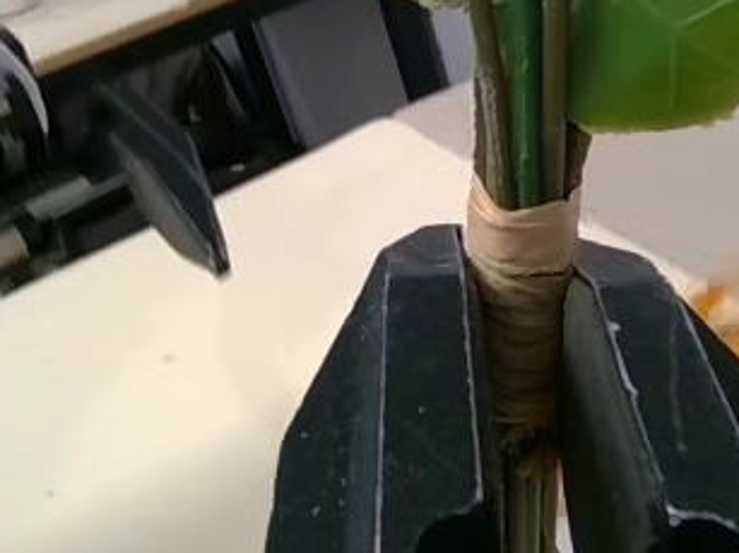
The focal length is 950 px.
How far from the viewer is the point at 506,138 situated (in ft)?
0.259

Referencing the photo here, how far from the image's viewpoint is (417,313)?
0.254 feet

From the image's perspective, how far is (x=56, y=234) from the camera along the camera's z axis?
251mm

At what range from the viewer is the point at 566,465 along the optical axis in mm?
84

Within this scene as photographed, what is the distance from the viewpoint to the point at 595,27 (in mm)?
74

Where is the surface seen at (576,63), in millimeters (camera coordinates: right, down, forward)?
(17, -17, 76)

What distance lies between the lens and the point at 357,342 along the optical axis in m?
0.076

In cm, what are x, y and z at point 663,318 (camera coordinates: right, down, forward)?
(2.4, 0.3, 7.7)

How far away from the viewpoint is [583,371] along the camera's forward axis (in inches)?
3.10

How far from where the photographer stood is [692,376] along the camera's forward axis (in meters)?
0.070

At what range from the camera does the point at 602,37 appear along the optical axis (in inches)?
2.92
